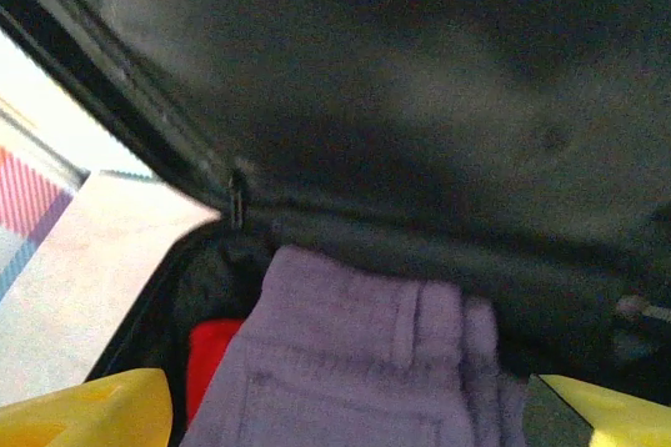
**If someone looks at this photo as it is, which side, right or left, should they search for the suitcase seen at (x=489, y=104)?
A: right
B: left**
A

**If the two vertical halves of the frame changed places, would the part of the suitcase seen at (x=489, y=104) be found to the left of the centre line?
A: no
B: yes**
B

